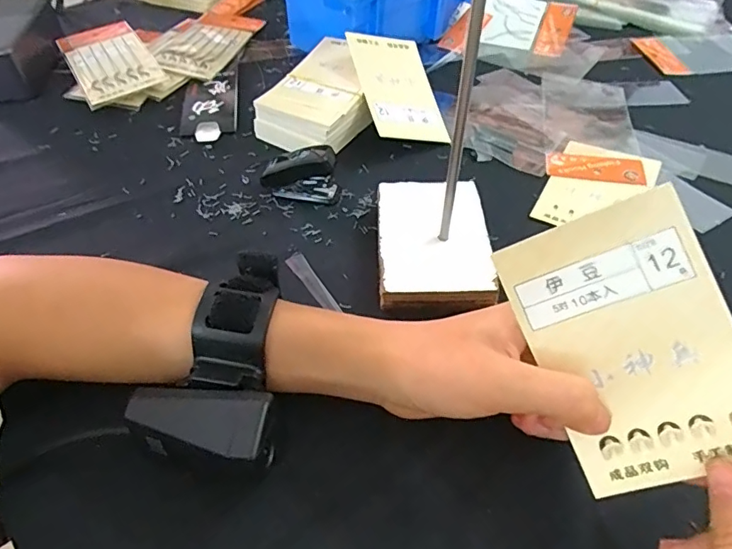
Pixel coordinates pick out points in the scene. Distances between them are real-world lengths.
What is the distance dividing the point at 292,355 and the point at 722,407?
173mm

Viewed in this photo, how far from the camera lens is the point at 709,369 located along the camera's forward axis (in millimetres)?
195

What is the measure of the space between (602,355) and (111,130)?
1.381 feet

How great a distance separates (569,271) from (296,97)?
0.274m

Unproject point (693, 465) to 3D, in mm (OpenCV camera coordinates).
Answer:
(126, 74, 201)

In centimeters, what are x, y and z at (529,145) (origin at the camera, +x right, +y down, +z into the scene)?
(13.3, -10.6, 42.0)

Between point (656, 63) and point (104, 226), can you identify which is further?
point (656, 63)

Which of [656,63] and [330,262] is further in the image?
[656,63]

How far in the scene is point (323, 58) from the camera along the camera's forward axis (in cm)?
44.3

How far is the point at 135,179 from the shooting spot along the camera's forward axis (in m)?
0.384

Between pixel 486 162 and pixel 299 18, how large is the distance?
0.256 metres

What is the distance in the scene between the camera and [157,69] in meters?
0.466

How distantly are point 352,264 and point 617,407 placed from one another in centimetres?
17.5

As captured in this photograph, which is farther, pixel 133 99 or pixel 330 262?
pixel 133 99

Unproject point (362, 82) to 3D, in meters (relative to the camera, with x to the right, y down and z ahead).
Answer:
(-0.004, -0.156, 0.409)

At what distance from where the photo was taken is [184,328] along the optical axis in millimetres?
231

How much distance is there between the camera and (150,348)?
0.233 metres

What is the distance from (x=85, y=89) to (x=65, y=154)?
0.081 meters

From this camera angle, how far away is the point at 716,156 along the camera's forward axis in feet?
1.355

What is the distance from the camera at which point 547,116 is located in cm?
44.4

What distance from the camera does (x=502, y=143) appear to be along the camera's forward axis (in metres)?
0.417

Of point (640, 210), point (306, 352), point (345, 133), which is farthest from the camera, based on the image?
point (345, 133)

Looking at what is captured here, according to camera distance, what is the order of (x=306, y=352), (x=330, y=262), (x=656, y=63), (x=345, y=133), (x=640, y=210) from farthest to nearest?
(x=656, y=63), (x=345, y=133), (x=330, y=262), (x=306, y=352), (x=640, y=210)
